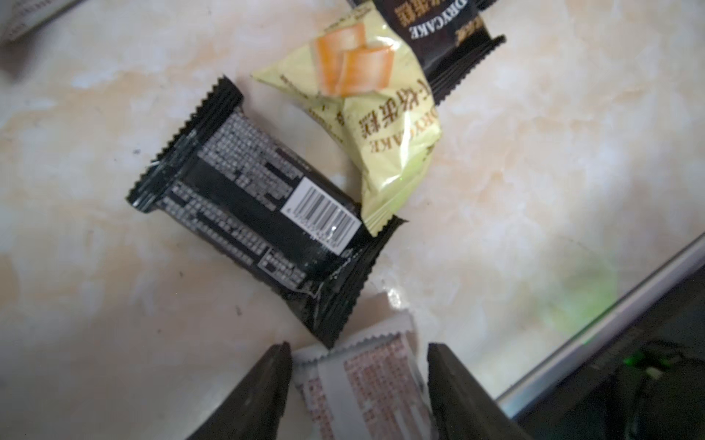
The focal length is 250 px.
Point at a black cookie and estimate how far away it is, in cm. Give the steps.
Location: (259, 213)
Edge pixels: (174, 137), (367, 277)
Size in the image = √((367 - 174)² + (277 - 137)²) = 238 px
Real size ≈ 8.3 cm
Distance from the camera = focal length · real size / size in the image = 250 · 8.3 / 238 = 8.7 cm
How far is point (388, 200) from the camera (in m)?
0.094
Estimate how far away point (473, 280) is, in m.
0.118
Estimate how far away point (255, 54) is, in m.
0.105
